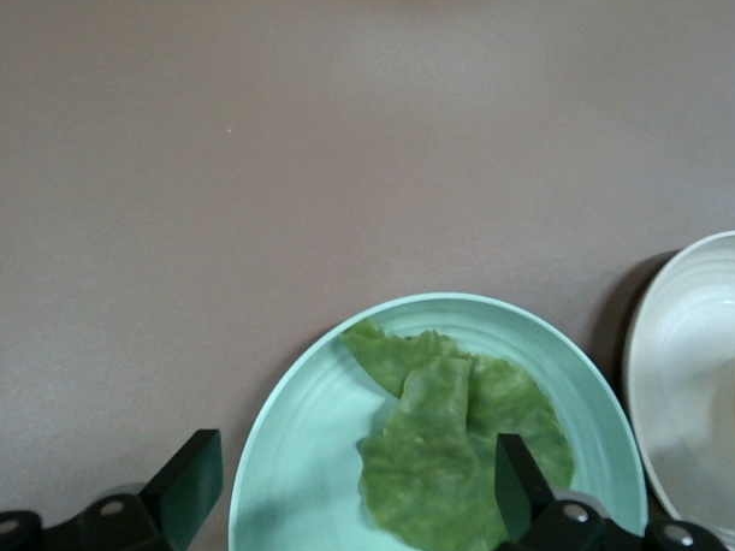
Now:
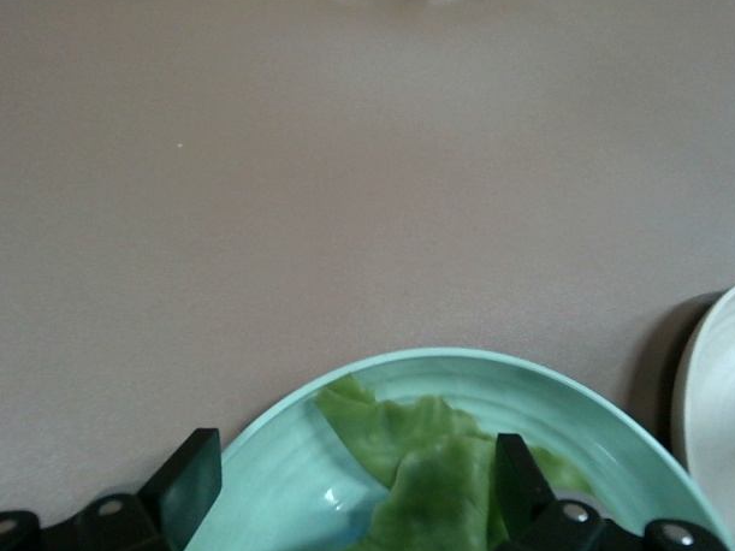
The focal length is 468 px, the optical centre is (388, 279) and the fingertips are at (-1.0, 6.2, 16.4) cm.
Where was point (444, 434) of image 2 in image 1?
[436, 356]
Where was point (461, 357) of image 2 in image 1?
[456, 300]
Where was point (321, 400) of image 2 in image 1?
[346, 336]
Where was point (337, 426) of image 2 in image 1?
[357, 357]
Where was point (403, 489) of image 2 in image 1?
[407, 399]
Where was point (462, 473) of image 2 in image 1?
[449, 384]
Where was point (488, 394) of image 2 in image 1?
[473, 324]
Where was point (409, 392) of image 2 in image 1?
[412, 324]
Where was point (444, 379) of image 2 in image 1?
[439, 313]
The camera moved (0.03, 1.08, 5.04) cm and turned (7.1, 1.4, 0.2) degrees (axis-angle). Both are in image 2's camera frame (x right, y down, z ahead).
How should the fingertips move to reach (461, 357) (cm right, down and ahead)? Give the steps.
Match in image 1: (456, 300)
Lens distortion: small
Without the rotation = (456, 300) rotated by (-7.1, -1.4, -0.2) degrees = (445, 358)
Shift in x = 445 - 461 = -16 px
Pixels from centre = 445 - 388 = 57 px
Depth = (focal length * move right - pixels from centre * move ahead) / shift = (468 * 0.03 - 57 * 5.04) / (-16) = (14.04 - 287.28) / (-16) = -273.24 / (-16) = 17.1 cm
Right of the camera = (x - centre x) * depth / focal length = (461 - 388) * 17.1 / 468 = 2.7 cm
Down from the camera = (y - centre y) * depth / focal length = (357 - 279) * 17.1 / 468 = 2.9 cm
Offset = (right, down, depth) - fingertips = (2.7, 2.9, 17.1) - (-1.0, 6.2, 16.4) = (3.7, -3.3, 0.7) cm
Between the fingers? no
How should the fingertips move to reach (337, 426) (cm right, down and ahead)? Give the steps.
Match in image 1: (357, 357)
Lens distortion: small, but there's too little parallax to triangulate reliably
Estimated depth: about 16.0 cm
Right of the camera = (x - centre x) * depth / focal length = (337 - 388) * 16.0 / 468 = -1.7 cm
Down from the camera = (y - centre y) * depth / focal length = (426 - 279) * 16.0 / 468 = 5.0 cm
Offset = (right, down, depth) - fingertips = (-1.7, 5.0, 16.0) - (-1.0, 6.2, 16.4) = (-0.7, -1.2, -0.4) cm
Between the fingers? maybe
